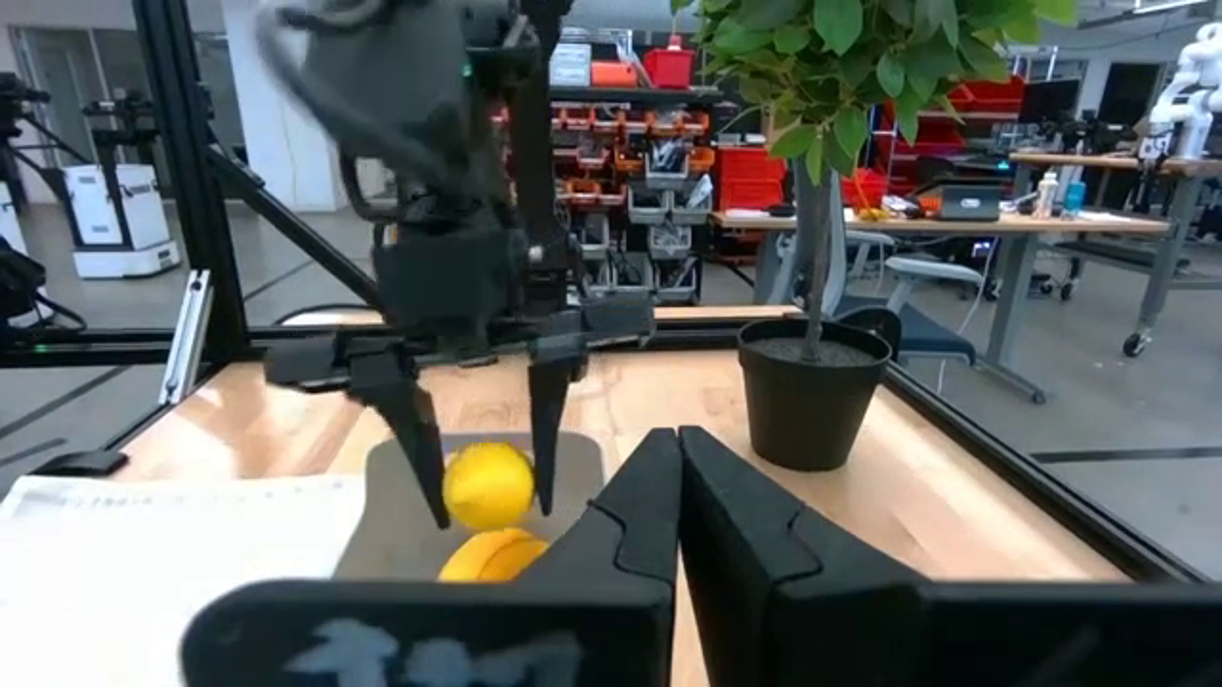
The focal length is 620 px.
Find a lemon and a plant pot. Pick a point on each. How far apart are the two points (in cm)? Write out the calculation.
Lemon: pixel (489, 478), depth: about 28.0 cm
Plant pot: pixel (808, 399), depth: about 46.2 cm
Gap across the image: about 20.3 cm
Depth gap = 46.2 - 28.0 = 18.2 cm
Straight-line distance = sqrt(gap across the image^2 + depth gap^2) = sqrt(20.3^2 + 18.2^2) = 27.3 cm
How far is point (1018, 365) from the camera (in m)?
3.216
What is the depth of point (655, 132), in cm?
234.0
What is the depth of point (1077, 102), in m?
4.134
